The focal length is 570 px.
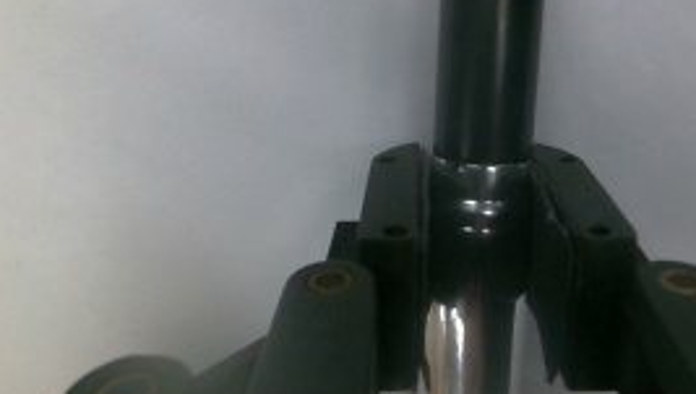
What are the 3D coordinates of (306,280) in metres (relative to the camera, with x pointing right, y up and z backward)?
(-0.005, -0.010, -0.070)

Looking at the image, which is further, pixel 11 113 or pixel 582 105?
pixel 11 113

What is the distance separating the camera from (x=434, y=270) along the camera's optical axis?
8.3 cm

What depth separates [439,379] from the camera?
89mm

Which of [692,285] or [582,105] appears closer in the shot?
[692,285]

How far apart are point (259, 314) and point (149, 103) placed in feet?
0.158

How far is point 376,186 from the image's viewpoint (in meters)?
0.078

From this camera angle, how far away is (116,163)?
11.9 centimetres

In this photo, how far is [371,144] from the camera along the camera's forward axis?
10.8 cm

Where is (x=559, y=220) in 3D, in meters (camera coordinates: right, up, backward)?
(0.027, -0.003, -0.071)

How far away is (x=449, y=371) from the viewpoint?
87 millimetres

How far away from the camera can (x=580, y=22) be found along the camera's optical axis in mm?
94

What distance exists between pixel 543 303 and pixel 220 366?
42 mm

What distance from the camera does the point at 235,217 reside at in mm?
118

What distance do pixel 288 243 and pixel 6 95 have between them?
2.45 inches

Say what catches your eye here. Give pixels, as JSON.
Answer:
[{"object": "silver band", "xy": [480, 215]}]

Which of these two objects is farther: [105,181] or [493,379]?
[105,181]
